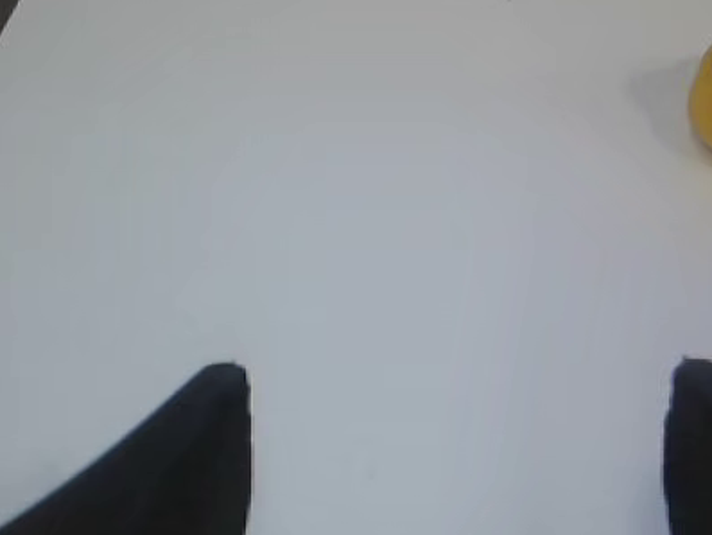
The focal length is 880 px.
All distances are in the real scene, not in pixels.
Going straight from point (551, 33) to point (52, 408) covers 31.3 centimeters.
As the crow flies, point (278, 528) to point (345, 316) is 9.3 centimeters.
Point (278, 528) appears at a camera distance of 35.2 centimeters.
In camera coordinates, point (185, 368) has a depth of 39.1 centimeters.
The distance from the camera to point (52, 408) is 39.2 centimeters.
